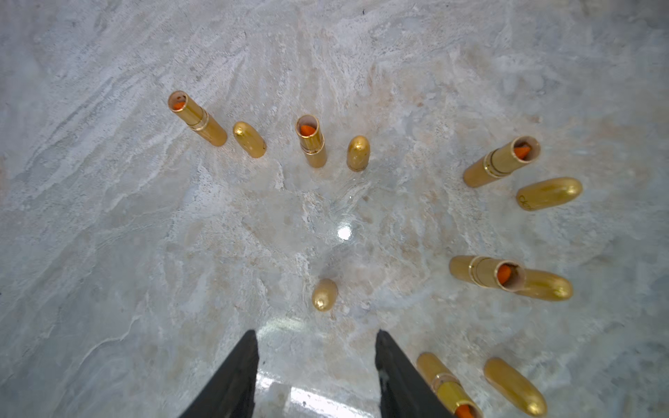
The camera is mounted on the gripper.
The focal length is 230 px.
Operator: Could you estimate how far the loose cap at pixel (x=325, y=294) is from the fingertips of the gripper?
Robot: 7.0 cm
